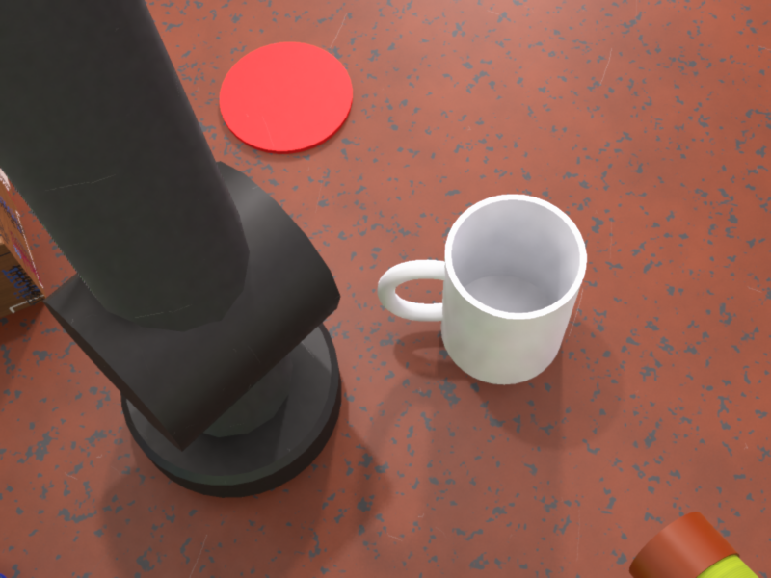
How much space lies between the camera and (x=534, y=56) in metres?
0.694

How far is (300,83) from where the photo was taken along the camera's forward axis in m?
0.684

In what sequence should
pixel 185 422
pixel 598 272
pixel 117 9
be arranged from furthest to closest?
pixel 598 272
pixel 185 422
pixel 117 9

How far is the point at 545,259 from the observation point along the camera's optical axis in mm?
578

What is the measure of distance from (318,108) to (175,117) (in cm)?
32.5

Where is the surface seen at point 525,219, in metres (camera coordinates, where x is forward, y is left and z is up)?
(0.552, -0.077, 0.038)

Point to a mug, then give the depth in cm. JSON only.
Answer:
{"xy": [504, 275], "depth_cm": 61.6}

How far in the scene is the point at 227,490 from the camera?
0.548 m

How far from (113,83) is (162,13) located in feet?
1.402

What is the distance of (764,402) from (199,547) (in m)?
0.331

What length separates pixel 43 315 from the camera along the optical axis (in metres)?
0.618

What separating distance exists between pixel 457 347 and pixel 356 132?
178 mm

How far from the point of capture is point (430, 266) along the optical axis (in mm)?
532

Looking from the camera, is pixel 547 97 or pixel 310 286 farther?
pixel 547 97

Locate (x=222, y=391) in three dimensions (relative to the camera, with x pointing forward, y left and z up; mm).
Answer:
(448, 73, -46)

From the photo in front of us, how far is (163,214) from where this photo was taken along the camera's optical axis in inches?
14.55

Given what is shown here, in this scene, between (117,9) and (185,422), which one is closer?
(117,9)

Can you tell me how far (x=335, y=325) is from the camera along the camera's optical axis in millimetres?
610
